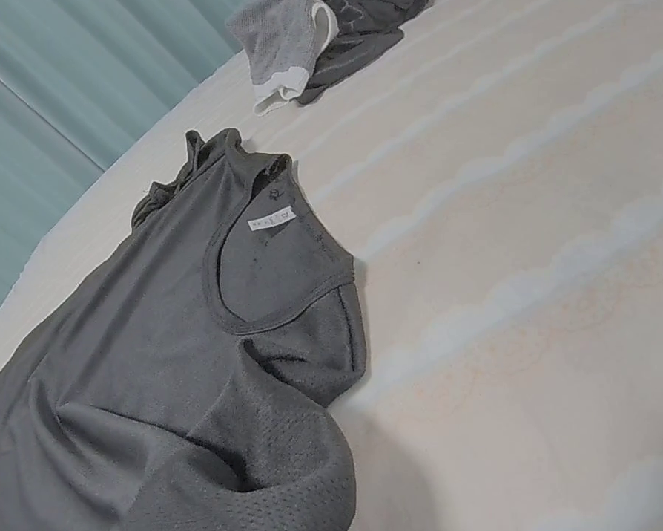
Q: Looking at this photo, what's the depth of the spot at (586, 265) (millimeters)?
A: The spot at (586, 265) appears at a camera distance of 131 millimeters.
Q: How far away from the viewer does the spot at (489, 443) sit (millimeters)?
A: The spot at (489, 443) appears at a camera distance of 108 millimeters.
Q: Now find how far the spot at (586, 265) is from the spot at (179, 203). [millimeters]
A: From the spot at (179, 203) to the spot at (586, 265) it is 376 millimeters.
